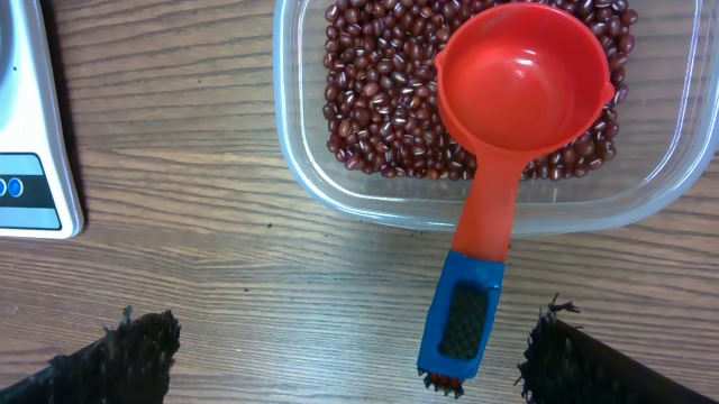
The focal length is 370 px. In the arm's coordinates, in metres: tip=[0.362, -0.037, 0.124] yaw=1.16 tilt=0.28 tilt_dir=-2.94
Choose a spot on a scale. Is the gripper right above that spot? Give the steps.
Scale: pixel (41, 213)
Spot straight below the gripper: (393, 215)
Gap right in the picture: about -0.243 m
Gap up in the picture: about -0.008 m
Picture right, in the arm's axes = (cos(yaw), sin(yaw)) = (cos(1.16), sin(1.16)) = (0.399, 0.917)
Picture up, in the arm's axes = (-sin(yaw), cos(yaw)) = (-0.917, 0.399)
Move = gap right * picture right + gap up * picture up = -0.243 * (0.399, 0.917) + (-0.008) * (-0.917, 0.399) = (-0.090, -0.226) m
New position = tip + move = (0.362, -0.037) + (-0.090, -0.226) = (0.272, -0.263) m
Length of the move = sqrt((-0.090)^2 + (-0.226)^2) = 0.243 m
Lined up (within 0.02 m)? 0.243 >= 0.02, so no
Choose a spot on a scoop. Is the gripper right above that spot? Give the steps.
Scoop: pixel (525, 91)
Spot straight below the gripper: (393, 215)
Gap right in the picture: about 0.059 m
Gap up in the picture: about 0.068 m
Picture right, in the arm's axes = (cos(yaw), sin(yaw)) = (cos(1.16), sin(1.16)) = (0.399, 0.917)
Picture up, in the arm's axes = (-sin(yaw), cos(yaw)) = (-0.917, 0.399)
Move = gap right * picture right + gap up * picture up = 0.059 * (0.399, 0.917) + 0.068 * (-0.917, 0.399) = (-0.039, 0.081) m
New position = tip + move = (0.362, -0.037) + (-0.039, 0.081) = (0.323, 0.044) m
Length of the move = sqrt((-0.039)^2 + 0.081^2) = 0.090 m
Lined up (within 0.02 m)? 0.090 >= 0.02, so no
